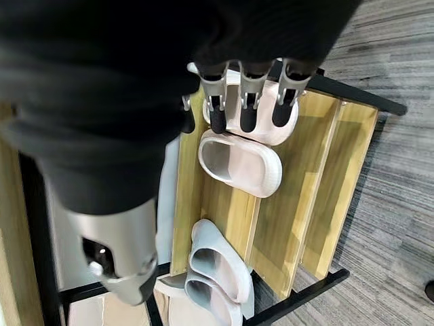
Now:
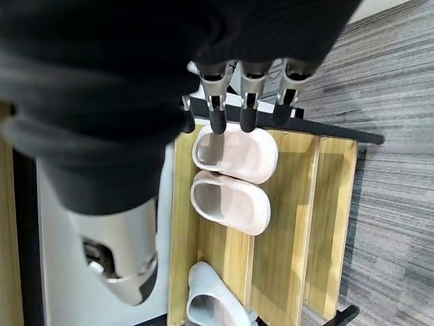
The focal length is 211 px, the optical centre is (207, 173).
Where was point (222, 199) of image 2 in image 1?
[231, 159]
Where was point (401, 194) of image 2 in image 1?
[412, 169]
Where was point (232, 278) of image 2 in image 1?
[234, 235]
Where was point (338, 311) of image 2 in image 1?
[329, 273]
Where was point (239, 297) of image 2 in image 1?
[239, 253]
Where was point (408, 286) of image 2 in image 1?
[402, 256]
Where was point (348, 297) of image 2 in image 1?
[340, 261]
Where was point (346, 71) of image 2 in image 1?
[378, 29]
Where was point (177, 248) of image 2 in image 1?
[182, 205]
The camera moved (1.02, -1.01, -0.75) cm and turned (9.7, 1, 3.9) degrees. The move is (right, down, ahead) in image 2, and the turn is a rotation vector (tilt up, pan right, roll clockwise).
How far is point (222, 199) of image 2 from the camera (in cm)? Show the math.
In image 1: (231, 159)
Lens distortion: small
Corrected for the turn = (231, 159) rotated by (-9.7, -1, -3.9) degrees = (228, 193)
Disparity in x = 228 − 222 = 6 px, too small to triangulate
Depth ≈ 41.5 cm
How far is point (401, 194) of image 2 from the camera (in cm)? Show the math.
In image 1: (412, 169)
Lens distortion: small
Corrected for the turn = (412, 169) rotated by (-9.7, -1, -3.9) degrees = (407, 191)
Disparity in x = 407 − 401 = 6 px, too small to triangulate
Depth ≈ 54.8 cm
